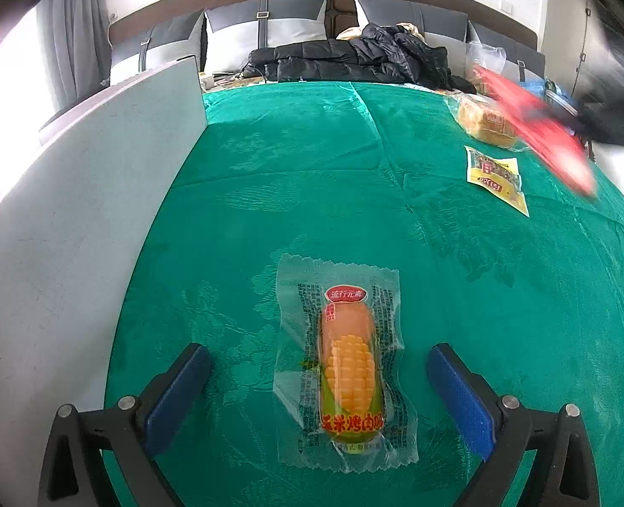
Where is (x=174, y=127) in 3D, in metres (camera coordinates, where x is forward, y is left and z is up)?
(0.197, 0.127, 0.118)

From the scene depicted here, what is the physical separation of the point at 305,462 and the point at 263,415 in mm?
27

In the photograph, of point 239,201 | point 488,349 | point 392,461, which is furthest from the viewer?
point 239,201

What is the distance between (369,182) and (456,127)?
0.720ft

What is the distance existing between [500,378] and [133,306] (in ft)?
0.674

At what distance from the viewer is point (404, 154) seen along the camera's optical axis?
22.4 cm

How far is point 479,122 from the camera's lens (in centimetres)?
24.5

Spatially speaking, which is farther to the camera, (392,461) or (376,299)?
(376,299)

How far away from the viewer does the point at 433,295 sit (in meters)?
0.127

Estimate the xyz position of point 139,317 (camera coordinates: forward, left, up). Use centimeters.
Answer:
(12.2, 9.9, -3.4)

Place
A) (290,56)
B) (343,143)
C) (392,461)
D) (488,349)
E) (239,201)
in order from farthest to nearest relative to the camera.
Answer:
1. (290,56)
2. (343,143)
3. (239,201)
4. (488,349)
5. (392,461)

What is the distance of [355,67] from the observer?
716 mm

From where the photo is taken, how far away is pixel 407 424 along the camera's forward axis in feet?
0.284

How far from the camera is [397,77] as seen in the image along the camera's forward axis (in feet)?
2.343

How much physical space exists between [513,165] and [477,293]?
0.709ft

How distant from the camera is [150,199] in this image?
16.6 cm

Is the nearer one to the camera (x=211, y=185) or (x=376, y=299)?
(x=376, y=299)

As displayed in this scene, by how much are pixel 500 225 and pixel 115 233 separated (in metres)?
0.268

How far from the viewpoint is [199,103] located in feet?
0.826

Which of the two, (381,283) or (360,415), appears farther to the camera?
(381,283)

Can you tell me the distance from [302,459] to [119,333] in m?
0.119

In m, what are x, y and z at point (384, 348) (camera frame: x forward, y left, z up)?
(0.110, -0.033, -0.043)

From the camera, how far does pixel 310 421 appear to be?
0.090 m
